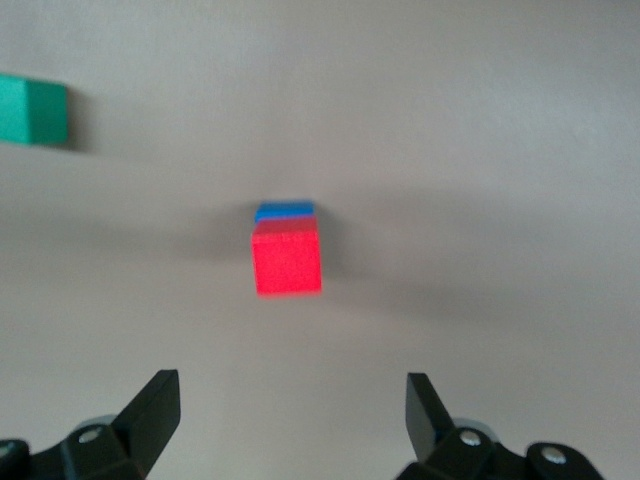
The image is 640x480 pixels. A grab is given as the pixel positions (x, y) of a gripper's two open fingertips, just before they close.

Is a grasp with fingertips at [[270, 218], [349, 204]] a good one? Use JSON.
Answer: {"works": false, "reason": "finger_hits_object"}

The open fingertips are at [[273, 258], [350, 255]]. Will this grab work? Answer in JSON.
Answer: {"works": false, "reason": "finger_hits_object"}

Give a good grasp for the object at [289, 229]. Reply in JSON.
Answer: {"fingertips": [[245, 249], [332, 245]]}

